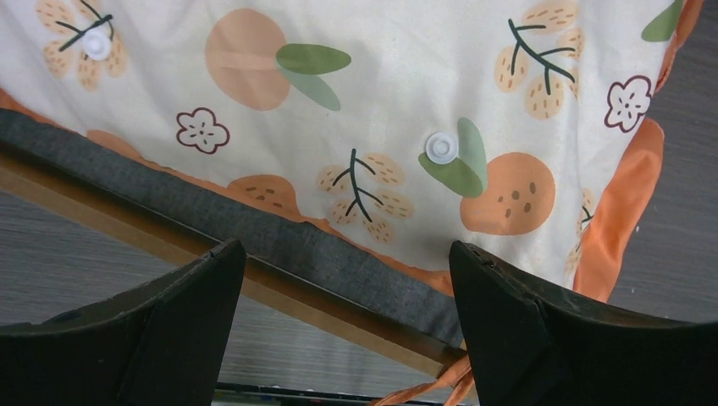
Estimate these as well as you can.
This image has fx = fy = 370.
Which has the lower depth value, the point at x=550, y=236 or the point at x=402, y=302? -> The point at x=550, y=236.
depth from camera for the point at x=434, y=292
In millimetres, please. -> 242 mm.
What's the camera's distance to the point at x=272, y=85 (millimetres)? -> 135 mm.
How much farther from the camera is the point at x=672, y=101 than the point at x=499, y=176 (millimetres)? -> 229 mm.
